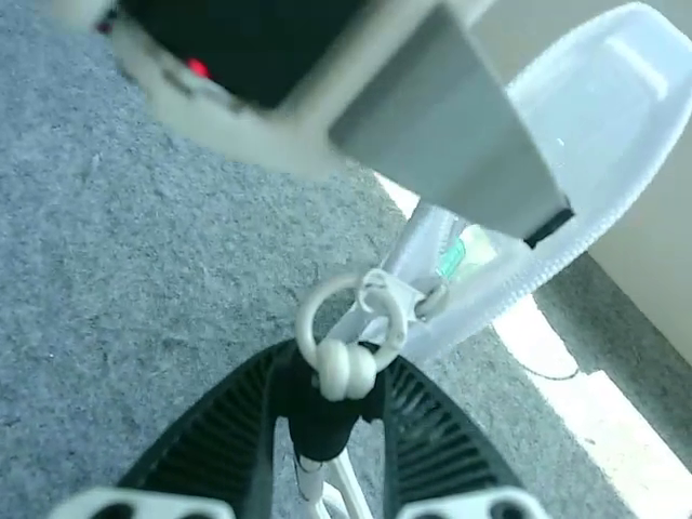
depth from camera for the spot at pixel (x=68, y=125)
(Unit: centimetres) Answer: 31.5 cm
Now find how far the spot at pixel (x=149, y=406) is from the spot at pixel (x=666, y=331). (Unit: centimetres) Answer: 45.4 cm
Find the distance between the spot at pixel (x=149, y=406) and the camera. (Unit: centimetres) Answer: 24.1 cm
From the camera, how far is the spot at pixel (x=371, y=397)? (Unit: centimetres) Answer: 11.1 cm
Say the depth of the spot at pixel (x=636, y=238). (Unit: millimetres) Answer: 459 mm
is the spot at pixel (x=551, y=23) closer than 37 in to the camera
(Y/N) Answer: Y
